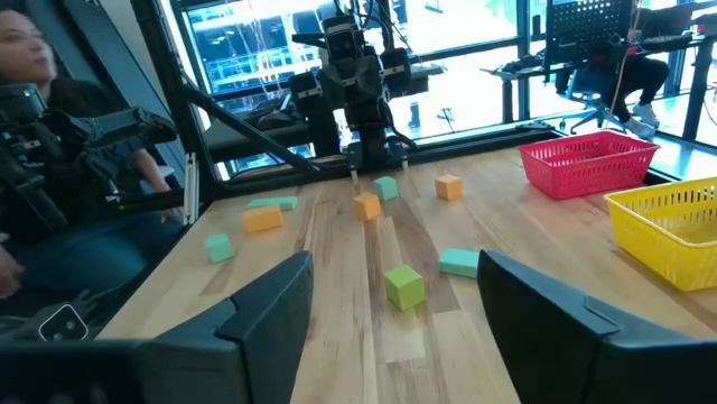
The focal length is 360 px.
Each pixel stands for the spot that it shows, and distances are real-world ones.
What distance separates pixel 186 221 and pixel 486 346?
0.597m

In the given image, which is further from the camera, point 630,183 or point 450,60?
point 450,60

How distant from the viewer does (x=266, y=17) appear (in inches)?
127.81

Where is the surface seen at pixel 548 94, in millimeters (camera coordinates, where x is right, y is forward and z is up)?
(1697, 3358, 1008)

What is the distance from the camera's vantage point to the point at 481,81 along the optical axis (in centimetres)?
332.5

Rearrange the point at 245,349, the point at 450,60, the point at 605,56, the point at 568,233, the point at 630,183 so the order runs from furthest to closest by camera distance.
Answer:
the point at 450,60 → the point at 605,56 → the point at 630,183 → the point at 568,233 → the point at 245,349

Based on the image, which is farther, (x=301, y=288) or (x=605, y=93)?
(x=605, y=93)

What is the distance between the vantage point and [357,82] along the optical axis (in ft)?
1.826

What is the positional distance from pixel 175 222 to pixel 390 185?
1.595ft

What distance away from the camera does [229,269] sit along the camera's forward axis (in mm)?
498

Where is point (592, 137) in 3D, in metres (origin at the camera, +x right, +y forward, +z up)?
(0.372, 0.593, 0.108)

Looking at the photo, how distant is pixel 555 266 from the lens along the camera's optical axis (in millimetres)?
387

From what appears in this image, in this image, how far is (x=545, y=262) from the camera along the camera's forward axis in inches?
15.59

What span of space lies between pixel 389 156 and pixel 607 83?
2.611 m

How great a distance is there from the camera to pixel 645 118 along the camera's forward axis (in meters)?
3.105

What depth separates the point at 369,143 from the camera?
0.745 metres

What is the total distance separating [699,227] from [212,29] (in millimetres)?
3784

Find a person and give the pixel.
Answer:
[27,67]
